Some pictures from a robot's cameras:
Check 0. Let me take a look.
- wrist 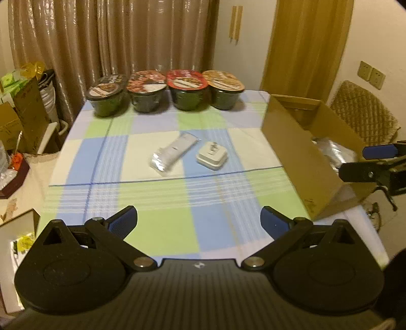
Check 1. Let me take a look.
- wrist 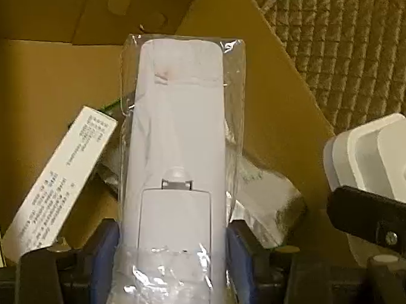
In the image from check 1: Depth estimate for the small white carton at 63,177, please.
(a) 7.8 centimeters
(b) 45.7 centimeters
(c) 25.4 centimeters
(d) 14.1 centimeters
(c) 25.4 centimeters
